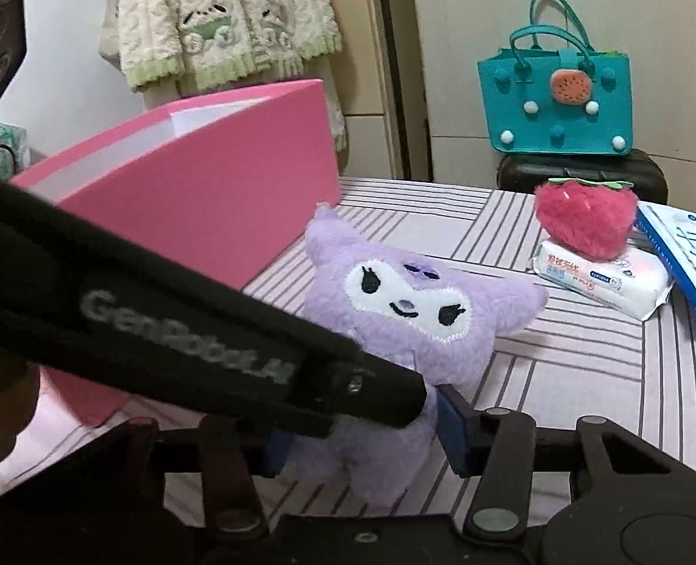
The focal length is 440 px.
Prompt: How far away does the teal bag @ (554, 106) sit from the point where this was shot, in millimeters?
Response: That's 691 millimeters.

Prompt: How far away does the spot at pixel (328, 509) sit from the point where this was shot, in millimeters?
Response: That's 140 millimeters.

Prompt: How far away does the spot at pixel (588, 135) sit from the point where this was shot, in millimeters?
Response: That's 690 millimeters.

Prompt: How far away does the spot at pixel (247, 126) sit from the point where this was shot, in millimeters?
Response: That's 258 millimeters.

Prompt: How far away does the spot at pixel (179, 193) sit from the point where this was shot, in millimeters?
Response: That's 221 millimeters.

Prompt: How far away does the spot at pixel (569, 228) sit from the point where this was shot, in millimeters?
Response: That's 209 millimeters.

